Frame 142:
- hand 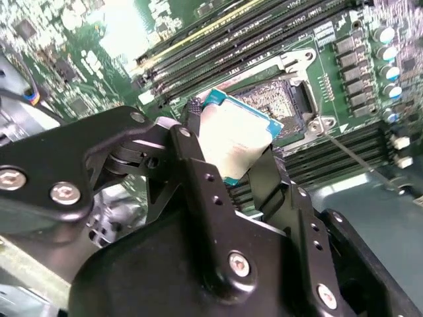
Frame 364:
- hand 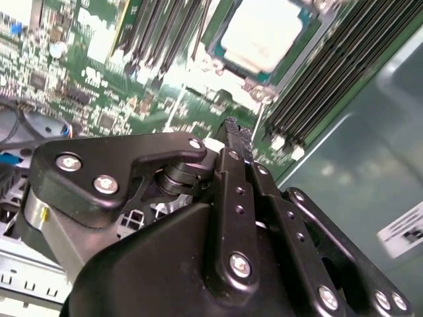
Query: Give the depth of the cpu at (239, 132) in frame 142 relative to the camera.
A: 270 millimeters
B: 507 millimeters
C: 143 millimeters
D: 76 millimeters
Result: C
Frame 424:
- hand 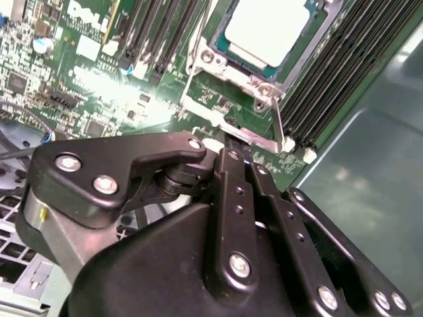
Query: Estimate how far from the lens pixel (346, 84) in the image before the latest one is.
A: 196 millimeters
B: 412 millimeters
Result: A
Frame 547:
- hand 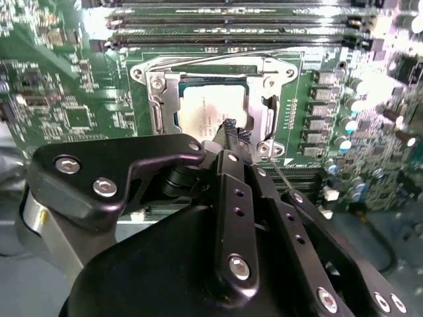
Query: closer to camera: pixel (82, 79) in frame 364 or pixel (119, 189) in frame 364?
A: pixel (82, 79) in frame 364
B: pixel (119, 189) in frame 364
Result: B
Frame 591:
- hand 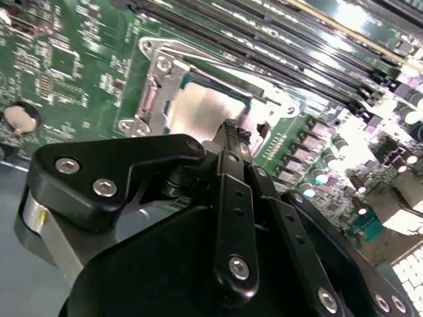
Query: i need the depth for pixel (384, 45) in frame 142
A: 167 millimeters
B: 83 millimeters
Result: A
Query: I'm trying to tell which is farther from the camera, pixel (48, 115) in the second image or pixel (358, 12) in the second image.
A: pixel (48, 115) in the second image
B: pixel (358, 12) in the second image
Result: A
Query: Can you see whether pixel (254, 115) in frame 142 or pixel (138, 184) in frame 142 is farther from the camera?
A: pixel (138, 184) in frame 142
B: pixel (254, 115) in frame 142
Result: A
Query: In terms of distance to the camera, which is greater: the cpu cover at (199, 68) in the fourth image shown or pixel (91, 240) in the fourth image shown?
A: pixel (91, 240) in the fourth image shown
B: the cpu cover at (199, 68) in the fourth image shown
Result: B
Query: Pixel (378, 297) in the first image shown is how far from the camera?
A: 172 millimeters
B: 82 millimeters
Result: B
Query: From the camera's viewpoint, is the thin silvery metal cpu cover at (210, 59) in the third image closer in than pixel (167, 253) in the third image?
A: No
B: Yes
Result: A
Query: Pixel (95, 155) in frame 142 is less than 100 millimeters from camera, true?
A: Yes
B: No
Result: A
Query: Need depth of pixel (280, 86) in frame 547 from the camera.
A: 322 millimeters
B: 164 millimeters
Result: B
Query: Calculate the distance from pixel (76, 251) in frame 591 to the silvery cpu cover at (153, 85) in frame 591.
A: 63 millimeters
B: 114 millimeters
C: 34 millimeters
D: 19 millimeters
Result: B
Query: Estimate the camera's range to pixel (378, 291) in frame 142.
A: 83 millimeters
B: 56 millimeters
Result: A
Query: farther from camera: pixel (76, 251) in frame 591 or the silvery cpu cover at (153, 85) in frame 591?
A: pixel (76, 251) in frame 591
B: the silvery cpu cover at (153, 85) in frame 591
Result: B
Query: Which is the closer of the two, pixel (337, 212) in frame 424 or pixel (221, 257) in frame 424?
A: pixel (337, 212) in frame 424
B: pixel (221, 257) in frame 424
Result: B
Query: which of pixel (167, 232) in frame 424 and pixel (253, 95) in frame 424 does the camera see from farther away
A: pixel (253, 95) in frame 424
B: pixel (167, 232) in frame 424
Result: A
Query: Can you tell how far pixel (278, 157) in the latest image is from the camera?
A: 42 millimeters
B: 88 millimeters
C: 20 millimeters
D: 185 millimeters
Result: D
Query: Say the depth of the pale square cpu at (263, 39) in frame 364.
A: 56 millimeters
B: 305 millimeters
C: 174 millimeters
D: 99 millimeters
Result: C
